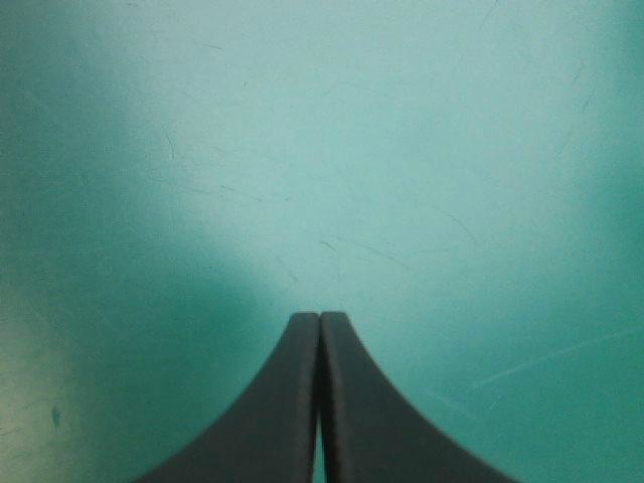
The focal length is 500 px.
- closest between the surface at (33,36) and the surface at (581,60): the surface at (33,36)
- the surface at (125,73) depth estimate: 25.2 cm
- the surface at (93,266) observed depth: 24.1 cm
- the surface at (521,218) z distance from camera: 28.5 cm
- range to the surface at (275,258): 25.7 cm
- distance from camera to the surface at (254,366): 25.0 cm
